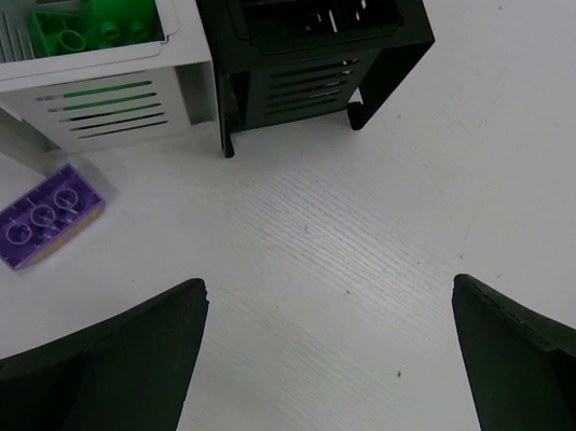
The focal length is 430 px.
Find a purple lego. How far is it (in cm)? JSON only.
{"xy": [45, 218], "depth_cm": 25.9}
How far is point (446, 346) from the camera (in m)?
0.332
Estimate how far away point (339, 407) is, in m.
0.305
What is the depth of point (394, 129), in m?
0.343
